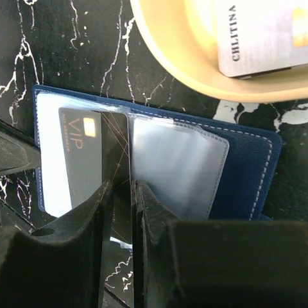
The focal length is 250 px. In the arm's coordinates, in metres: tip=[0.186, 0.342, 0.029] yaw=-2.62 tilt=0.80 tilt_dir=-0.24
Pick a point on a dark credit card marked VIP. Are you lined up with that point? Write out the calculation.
Dark credit card marked VIP: at (87, 150)
Spot straight below the gripper: (125, 182)
Offset right in the picture ≈ -0.030 m
Offset up in the picture ≈ 0.015 m
Picture right, in the arm's axes = (cos(yaw), sin(yaw)) = (cos(-2.62), sin(-2.62)) = (-0.867, -0.498)
Picture up, in the arm's axes = (-sin(yaw), cos(yaw)) = (0.498, -0.867)
Move = offset right × picture right + offset up × picture up = -0.030 × (-0.867, -0.498) + 0.015 × (0.498, -0.867) = (0.033, 0.002) m
Target = tip + move = (0.186, 0.342) + (0.033, 0.002) = (0.219, 0.344) m
Distance to move = √(0.033² + 0.002²) = 0.033 m
Lined up (within 0.02 m)? 0.033 ≥ 0.02, so no
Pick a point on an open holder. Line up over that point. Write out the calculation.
Open holder: at (250, 167)
Spot straight below the gripper: (125, 182)
Offset right in the picture ≈ 0.065 m
Offset up in the picture ≈ 0.024 m
Picture right, in the arm's axes = (cos(yaw), sin(yaw)) = (cos(-2.62), sin(-2.62)) = (-0.867, -0.498)
Picture up, in the arm's axes = (-sin(yaw), cos(yaw)) = (0.498, -0.867)
Move = offset right × picture right + offset up × picture up = 0.065 × (-0.867, -0.498) + 0.024 × (0.498, -0.867) = (-0.044, -0.053) m
Target = tip + move = (0.186, 0.342) + (-0.044, -0.053) = (0.142, 0.289) m
Distance to move = √((-0.044)² + (-0.053)²) = 0.069 m
Lined up to begin with (within 0.02 m)? 0.069 ≥ 0.02, so no
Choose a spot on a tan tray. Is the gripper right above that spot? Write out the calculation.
Tan tray: at (187, 63)
Spot straight below the gripper: (125, 182)
Offset right in the picture ≈ 0.046 m
Offset up in the picture ≈ 0.067 m
Picture right, in the arm's axes = (cos(yaw), sin(yaw)) = (cos(-2.62), sin(-2.62)) = (-0.867, -0.498)
Picture up, in the arm's axes = (-sin(yaw), cos(yaw)) = (0.498, -0.867)
Move = offset right × picture right + offset up × picture up = 0.046 × (-0.867, -0.498) + 0.067 × (0.498, -0.867) = (-0.007, -0.081) m
Target = tip + move = (0.186, 0.342) + (-0.007, -0.081) = (0.179, 0.261) m
Distance to move = √((-0.007)² + (-0.081)²) = 0.081 m
Lined up (within 0.02 m)? 0.081 ≥ 0.02, so no
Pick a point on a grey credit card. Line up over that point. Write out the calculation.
Grey credit card: at (276, 39)
Spot straight below the gripper: (125, 182)
Offset right in the picture ≈ 0.069 m
Offset up in the picture ≈ 0.076 m
Picture right, in the arm's axes = (cos(yaw), sin(yaw)) = (cos(-2.62), sin(-2.62)) = (-0.867, -0.498)
Picture up, in the arm's axes = (-sin(yaw), cos(yaw)) = (0.498, -0.867)
Move = offset right × picture right + offset up × picture up = 0.069 × (-0.867, -0.498) + 0.076 × (0.498, -0.867) = (-0.022, -0.100) m
Target = tip + move = (0.186, 0.342) + (-0.022, -0.100) = (0.164, 0.242) m
Distance to move = √((-0.022)² + (-0.100)²) = 0.102 m
Lined up to begin with (within 0.02 m)? 0.102 ≥ 0.02, so no
